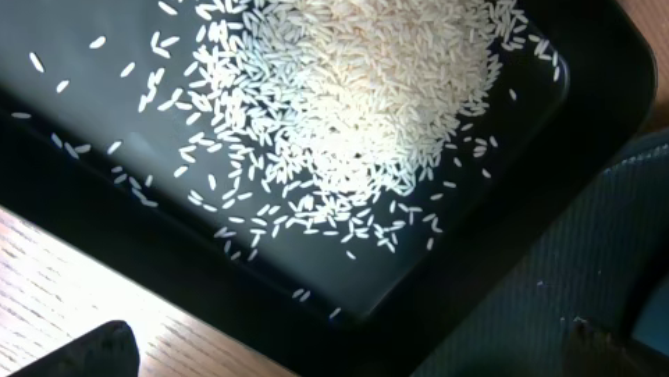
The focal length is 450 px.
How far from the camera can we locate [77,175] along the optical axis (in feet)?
0.590

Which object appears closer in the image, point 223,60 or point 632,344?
point 632,344

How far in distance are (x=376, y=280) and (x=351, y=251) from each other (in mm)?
22

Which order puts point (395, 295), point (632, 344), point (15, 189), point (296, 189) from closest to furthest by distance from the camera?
point (632, 344) → point (15, 189) → point (296, 189) → point (395, 295)

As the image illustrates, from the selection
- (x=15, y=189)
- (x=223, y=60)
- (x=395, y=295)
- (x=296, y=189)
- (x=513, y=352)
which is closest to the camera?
(x=15, y=189)

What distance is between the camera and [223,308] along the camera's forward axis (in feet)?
0.613

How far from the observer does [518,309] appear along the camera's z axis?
9.55 inches

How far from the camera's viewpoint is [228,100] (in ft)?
0.604

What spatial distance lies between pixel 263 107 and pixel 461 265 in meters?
0.114

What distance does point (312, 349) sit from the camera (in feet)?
0.674

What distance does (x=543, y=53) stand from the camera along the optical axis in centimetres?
19.9

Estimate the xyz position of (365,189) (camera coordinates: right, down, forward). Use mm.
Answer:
(14, 1, 206)

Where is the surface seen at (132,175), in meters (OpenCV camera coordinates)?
(-0.083, -0.005, 0.188)

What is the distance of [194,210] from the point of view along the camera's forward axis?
0.197 meters

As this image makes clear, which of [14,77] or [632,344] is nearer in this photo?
[632,344]

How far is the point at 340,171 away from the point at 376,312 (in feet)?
0.252

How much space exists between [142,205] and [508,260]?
157 millimetres

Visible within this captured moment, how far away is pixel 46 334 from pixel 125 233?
0.245 feet

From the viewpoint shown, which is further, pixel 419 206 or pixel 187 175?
pixel 419 206

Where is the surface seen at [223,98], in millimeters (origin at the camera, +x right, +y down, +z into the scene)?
(-45, -37, 184)

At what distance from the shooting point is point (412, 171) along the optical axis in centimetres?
20.7

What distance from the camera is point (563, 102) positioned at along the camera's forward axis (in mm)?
207

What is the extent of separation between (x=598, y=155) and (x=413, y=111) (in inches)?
3.16
